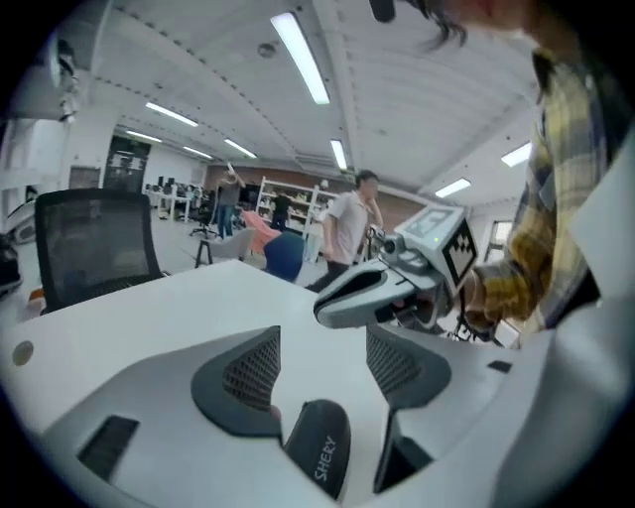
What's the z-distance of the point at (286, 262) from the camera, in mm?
1370 mm
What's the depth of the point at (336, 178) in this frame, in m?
4.623 m
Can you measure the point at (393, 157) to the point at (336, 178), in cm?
202.9 cm
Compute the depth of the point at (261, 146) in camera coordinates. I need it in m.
3.997 m
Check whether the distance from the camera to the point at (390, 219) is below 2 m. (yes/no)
no
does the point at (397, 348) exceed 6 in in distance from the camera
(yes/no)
no
